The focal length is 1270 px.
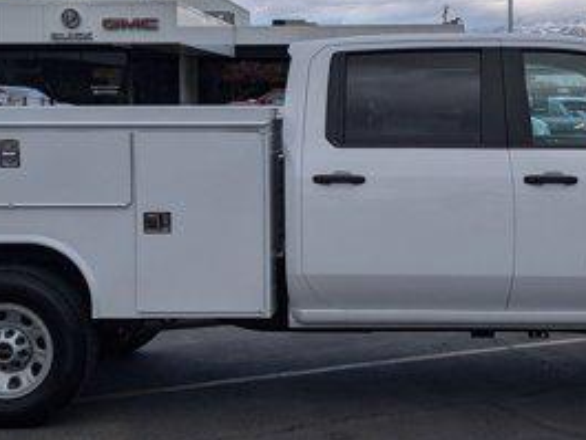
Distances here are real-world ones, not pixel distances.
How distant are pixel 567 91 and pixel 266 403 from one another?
8.04 feet

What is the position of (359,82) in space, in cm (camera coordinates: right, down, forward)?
(35, -72, 667)

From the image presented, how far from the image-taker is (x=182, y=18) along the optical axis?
179 feet

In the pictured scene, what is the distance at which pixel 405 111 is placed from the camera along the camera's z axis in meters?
6.61

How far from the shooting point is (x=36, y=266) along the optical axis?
6.88 meters

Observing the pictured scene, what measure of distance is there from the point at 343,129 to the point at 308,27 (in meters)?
50.4

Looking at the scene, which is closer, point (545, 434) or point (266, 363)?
point (545, 434)

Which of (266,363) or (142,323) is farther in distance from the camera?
(266,363)

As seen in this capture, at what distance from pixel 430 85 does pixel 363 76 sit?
13.9 inches

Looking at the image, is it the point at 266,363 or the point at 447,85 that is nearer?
the point at 447,85

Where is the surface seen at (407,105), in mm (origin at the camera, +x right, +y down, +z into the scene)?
(601, -601, 6618)

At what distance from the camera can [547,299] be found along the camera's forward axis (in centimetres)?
648

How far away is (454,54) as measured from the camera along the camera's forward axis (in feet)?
21.8

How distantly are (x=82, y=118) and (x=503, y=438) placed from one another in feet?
8.74

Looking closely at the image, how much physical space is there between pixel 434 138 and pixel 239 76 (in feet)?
184

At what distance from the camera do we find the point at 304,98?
667cm

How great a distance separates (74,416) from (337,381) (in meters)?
1.61

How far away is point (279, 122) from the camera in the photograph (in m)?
6.69

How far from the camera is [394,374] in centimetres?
795

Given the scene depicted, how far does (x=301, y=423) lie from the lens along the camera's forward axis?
6.87m

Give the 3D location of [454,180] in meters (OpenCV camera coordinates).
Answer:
(0.82, -0.20, 6.42)
